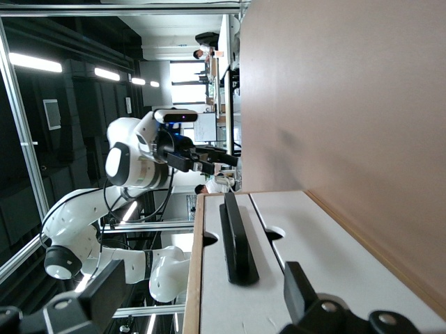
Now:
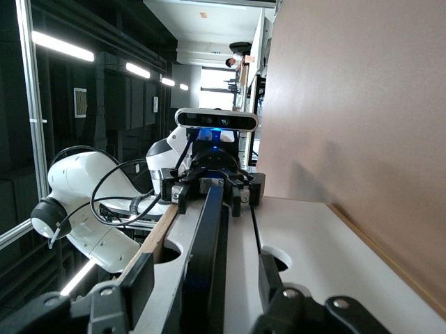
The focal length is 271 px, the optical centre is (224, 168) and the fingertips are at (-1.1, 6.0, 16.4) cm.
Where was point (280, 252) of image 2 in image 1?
[277, 228]
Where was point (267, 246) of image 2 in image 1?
[268, 226]
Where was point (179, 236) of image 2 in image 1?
[212, 228]
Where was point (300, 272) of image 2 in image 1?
[292, 239]
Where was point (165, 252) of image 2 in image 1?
[205, 239]
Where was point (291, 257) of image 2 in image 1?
[284, 230]
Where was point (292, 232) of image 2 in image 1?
[280, 213]
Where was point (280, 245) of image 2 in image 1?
[275, 223]
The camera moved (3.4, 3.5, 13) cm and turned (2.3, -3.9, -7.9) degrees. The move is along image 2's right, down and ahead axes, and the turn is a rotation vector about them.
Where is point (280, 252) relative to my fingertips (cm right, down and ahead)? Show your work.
Match in image 1: (277, 228)
Lens distortion: small
Corrected for the turn = (277, 228) rotated by (-2.3, 3.9, 7.9) degrees = (287, 249)
Shift in x = 287 - 280 = 7 px, too small to triangulate
Depth ≈ 22.0 cm
Right of the camera = (x - centre x) * depth / focal length = (280 - 224) * 22.0 / 271 = 4.5 cm
Down from the camera = (y - centre y) * depth / focal length = (252 - 168) * 22.0 / 271 = 6.8 cm
From the fingertips = (right, down, depth) - fingertips = (4.5, 6.8, 22.0) - (-1.1, 6.0, 16.4) = (5.6, 0.8, 5.6) cm
Between the fingers? no
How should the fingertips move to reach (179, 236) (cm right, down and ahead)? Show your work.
Match in image 1: (212, 228)
Lens distortion: small
Corrected for the turn = (212, 228) rotated by (-2.3, 3.9, 7.9) degrees = (221, 238)
Shift in x = 221 - 179 = 42 px
Pixels from centre = 221 - 224 = -3 px
Depth = (focal length * move right - pixels from centre * move ahead) / shift = (271 * 3.4 - (-3) * 13) / 42 = (921.4 - (-39)) / 42 = 960.4 / 42 = 22.9 cm
Right of the camera = (x - centre x) * depth / focal length = (179 - 224) * 22.9 / 271 = -3.8 cm
Down from the camera = (y - centre y) * depth / focal length = (236 - 168) * 22.9 / 271 = 5.7 cm
From the fingertips = (right, down, depth) - fingertips = (-3.8, 5.7, 22.9) - (-1.1, 6.0, 16.4) = (-2.7, -0.3, 6.5) cm
Between the fingers? no
